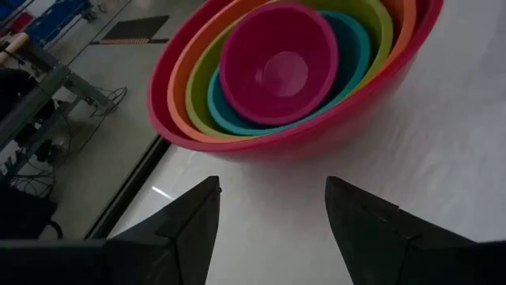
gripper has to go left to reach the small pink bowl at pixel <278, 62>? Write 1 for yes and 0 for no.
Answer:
0
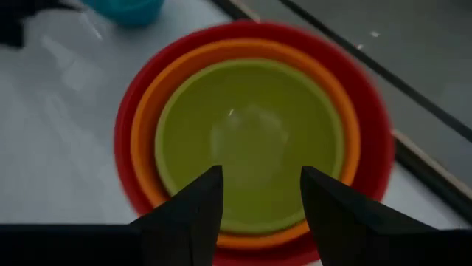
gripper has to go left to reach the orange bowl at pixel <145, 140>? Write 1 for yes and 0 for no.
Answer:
1
